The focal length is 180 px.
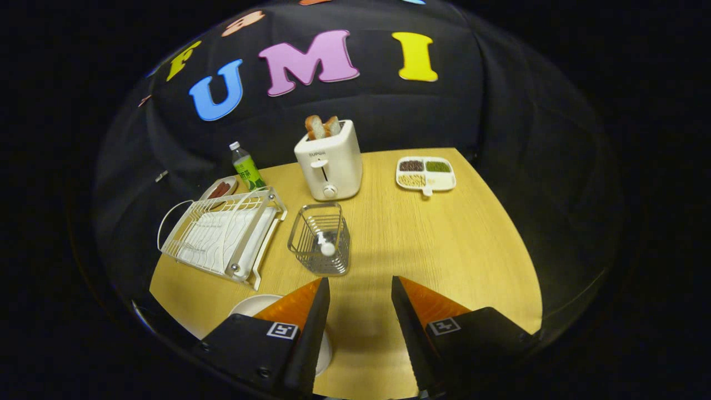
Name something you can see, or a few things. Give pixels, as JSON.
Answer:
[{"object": "white spoon", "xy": [324, 244]}, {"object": "empty dish rack", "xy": [221, 236]}]

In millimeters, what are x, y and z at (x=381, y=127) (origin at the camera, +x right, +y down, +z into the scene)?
(83, -348, 628)

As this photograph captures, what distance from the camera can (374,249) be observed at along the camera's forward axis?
317 mm

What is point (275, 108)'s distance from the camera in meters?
0.545

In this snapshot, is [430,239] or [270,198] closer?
[430,239]

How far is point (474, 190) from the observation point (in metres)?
0.390

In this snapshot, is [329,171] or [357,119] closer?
[329,171]

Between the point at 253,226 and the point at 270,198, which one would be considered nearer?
the point at 253,226

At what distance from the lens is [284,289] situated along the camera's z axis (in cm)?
27.6

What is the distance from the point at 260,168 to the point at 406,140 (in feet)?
2.183

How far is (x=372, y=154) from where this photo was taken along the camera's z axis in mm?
615

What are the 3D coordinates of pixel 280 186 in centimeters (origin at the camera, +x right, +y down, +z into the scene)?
(-25.9, -7.5, 54.8)

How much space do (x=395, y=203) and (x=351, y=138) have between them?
0.202m

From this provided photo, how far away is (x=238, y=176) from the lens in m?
0.705

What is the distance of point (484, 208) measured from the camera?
34.0 cm

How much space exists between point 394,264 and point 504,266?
0.205 m

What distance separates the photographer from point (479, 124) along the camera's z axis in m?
0.599

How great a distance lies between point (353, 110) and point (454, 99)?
0.413 m
